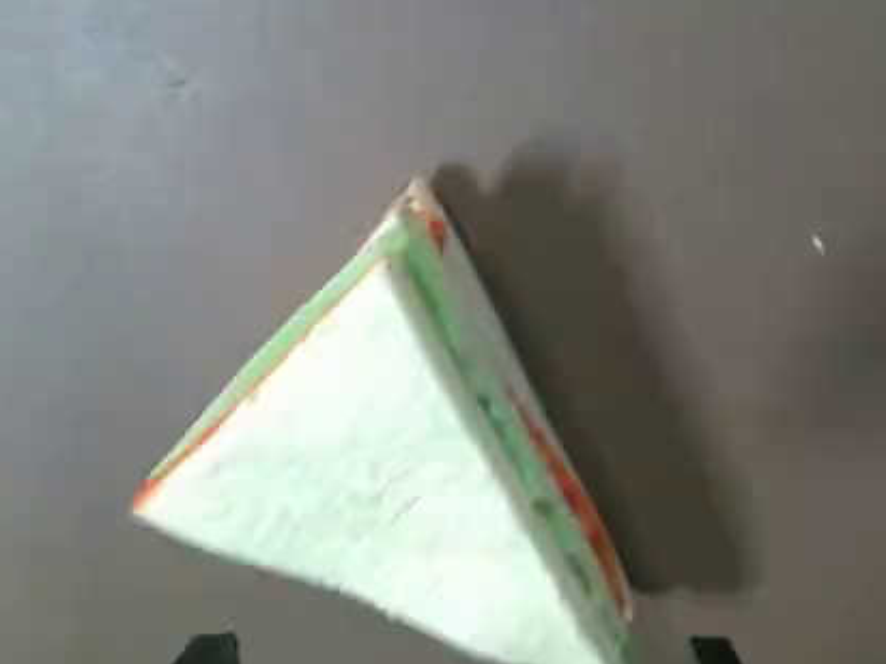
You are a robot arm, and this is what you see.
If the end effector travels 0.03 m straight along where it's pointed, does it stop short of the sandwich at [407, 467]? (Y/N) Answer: Y
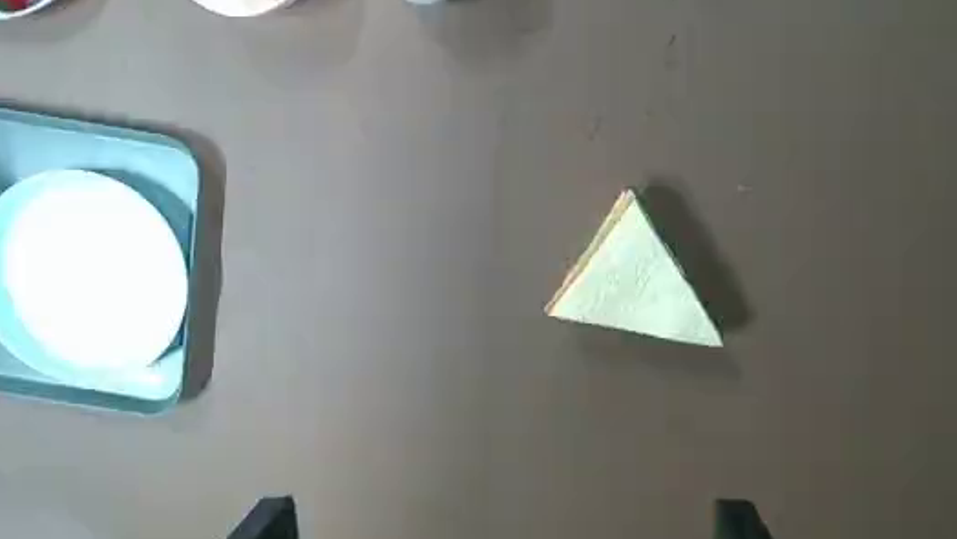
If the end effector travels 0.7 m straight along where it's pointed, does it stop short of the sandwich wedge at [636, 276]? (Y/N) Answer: N
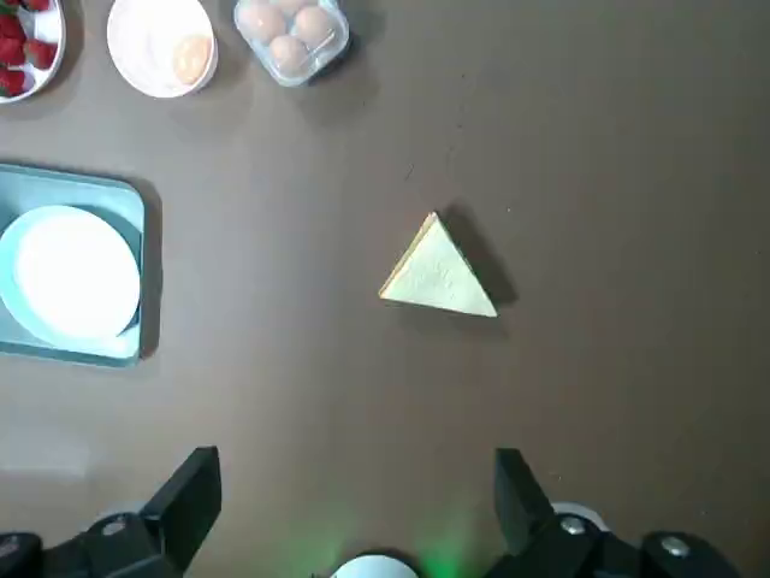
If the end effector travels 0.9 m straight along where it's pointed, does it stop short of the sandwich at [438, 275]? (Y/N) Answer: N
